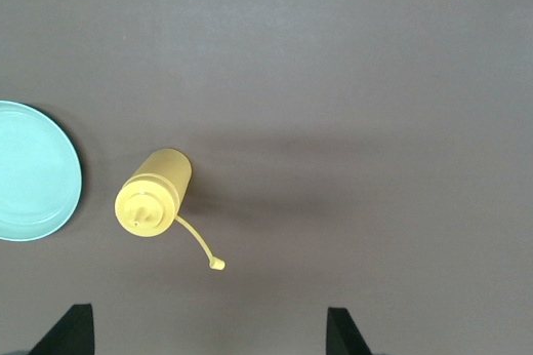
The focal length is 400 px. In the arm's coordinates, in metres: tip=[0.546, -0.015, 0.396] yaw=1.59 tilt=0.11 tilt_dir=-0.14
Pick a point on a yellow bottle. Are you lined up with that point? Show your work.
Yellow bottle: at (148, 202)
Going straight down, the gripper lands at: (234, 150)
Gap right in the image ≈ -0.082 m
Gap up in the image ≈ -0.023 m
Image right, in the arm's axes = (cos(yaw), sin(yaw)) = (cos(1.59), sin(1.59)) = (-0.019, 1.000)
Image up, in the arm's axes = (-sin(yaw), cos(yaw)) = (-1.000, -0.019)
Move = gap right × image right + gap up × image up = -0.082 × (-0.019, 1.000) + (-0.023) × (-1.000, -0.019) = (0.025, -0.082) m
Goal = tip + move = (0.546, -0.015) + (0.025, -0.082) = (0.571, -0.097) m
Length of the move = √(0.025² + (-0.082)²) = 0.086 m
Lined up (within 0.02 m)? 0.086 ≥ 0.02, so no
